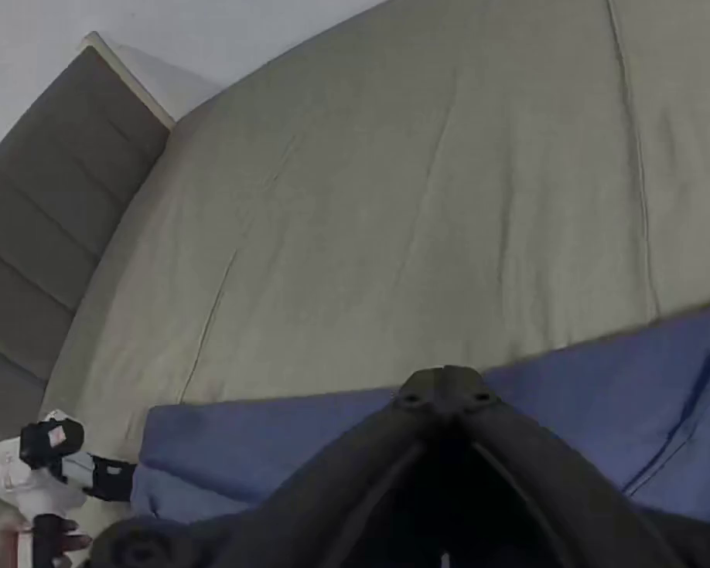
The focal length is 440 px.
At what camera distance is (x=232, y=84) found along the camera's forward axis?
3.680 feet

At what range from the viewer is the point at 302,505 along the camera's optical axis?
68mm

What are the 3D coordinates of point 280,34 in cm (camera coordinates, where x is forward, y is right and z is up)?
(97.9, -21.1, 61.2)

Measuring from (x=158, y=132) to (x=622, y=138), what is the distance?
122.7 centimetres

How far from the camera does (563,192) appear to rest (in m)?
0.350

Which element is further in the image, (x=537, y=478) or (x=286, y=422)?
(x=286, y=422)

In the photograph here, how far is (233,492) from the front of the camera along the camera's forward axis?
15.29 inches

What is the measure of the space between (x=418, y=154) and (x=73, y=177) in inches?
34.85

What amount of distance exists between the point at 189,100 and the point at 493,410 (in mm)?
1343

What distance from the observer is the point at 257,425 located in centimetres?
41.8

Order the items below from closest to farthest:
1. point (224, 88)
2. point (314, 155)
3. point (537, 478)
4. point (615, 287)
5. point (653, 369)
point (537, 478)
point (653, 369)
point (615, 287)
point (314, 155)
point (224, 88)

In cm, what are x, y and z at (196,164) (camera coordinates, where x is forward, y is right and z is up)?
(89.6, -35.1, 24.2)

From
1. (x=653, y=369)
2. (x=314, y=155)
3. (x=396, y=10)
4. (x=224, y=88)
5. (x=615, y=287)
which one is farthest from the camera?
(x=224, y=88)

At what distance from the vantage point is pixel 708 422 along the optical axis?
207mm

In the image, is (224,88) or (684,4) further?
(224,88)

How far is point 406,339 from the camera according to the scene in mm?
374

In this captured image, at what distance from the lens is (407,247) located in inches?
16.76

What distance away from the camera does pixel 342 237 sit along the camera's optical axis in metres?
0.487

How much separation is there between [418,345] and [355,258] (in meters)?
0.133

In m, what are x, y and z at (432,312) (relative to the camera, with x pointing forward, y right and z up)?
(0.372, 0.065, -0.025)

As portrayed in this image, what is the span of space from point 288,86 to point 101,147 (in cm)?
55.6

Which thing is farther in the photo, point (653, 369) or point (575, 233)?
point (575, 233)

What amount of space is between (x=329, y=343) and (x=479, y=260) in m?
0.161
